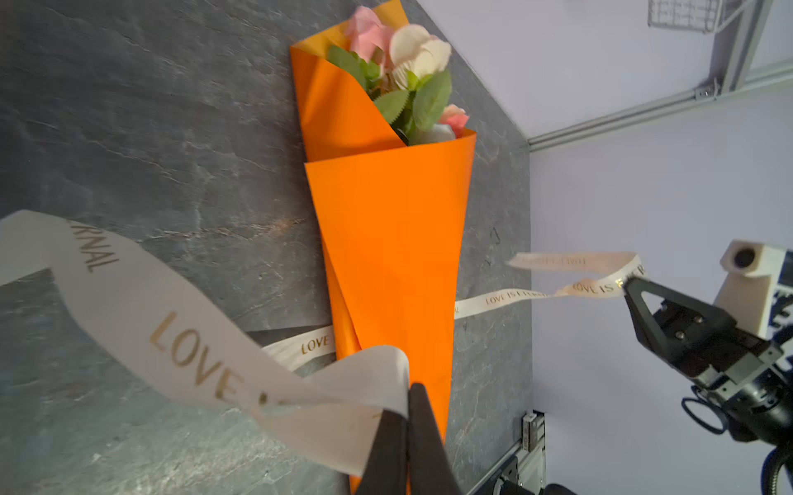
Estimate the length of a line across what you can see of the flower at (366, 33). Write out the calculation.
Physical span: about 5.2 cm
Edge pixels: (348, 22), (388, 48)
Span in pixels = sqrt((388 - 348)^2 + (48 - 22)^2) = 48 px
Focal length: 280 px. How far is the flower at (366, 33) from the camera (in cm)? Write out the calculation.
Distance from the camera = focal length * physical span / span in pixels = 280 * 5.2 / 48 = 30.3 cm
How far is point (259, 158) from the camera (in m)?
0.24
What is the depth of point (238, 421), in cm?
21.5
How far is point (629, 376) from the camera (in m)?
0.65
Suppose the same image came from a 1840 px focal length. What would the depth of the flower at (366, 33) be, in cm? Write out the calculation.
Distance from the camera = focal length * physical span / span in pixels = 1840 * 5.2 / 48 = 199.3 cm
